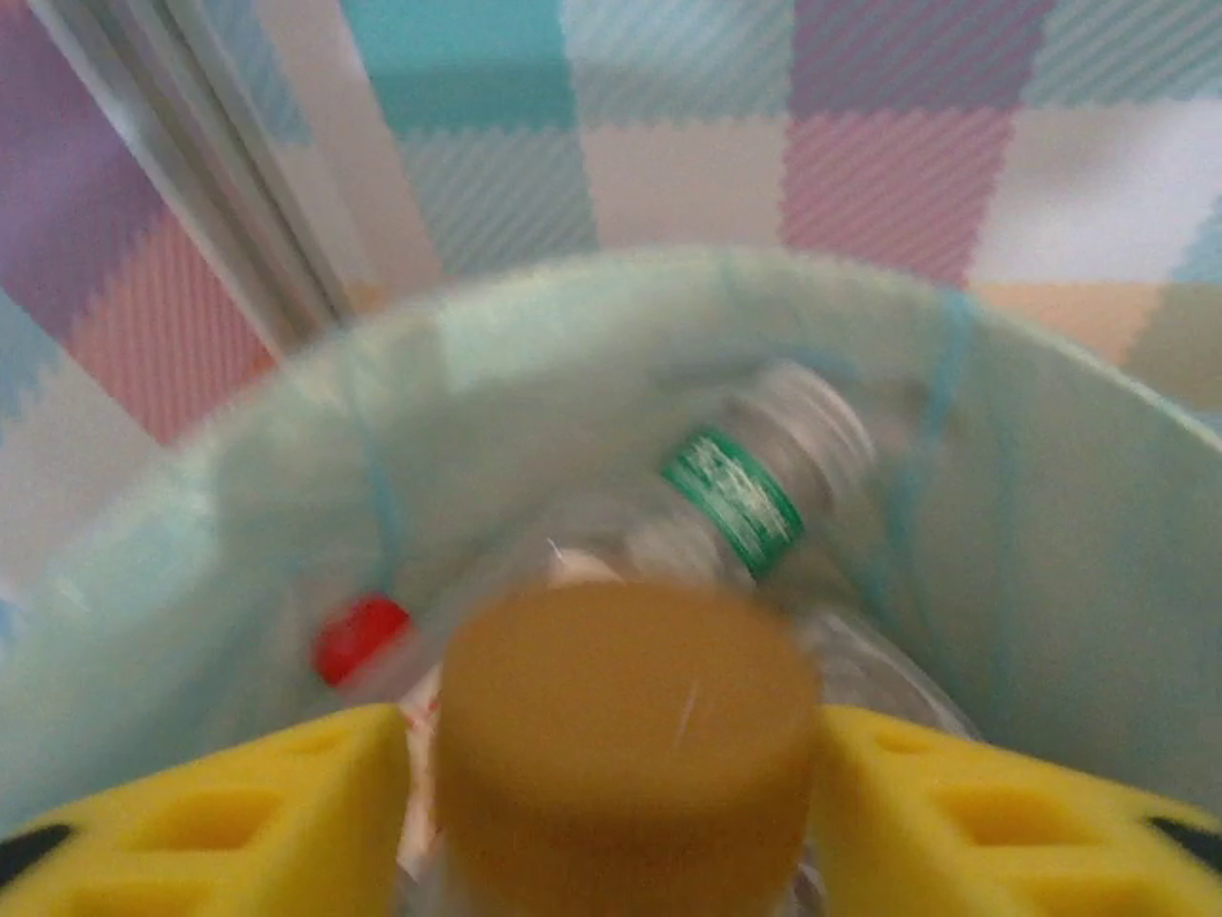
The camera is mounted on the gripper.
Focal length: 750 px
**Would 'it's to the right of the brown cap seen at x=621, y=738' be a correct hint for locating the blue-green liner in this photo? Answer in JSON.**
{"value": "yes"}

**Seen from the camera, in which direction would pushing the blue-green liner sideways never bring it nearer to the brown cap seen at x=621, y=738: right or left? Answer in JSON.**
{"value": "right"}

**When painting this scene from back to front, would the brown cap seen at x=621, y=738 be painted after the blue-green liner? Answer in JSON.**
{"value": "yes"}

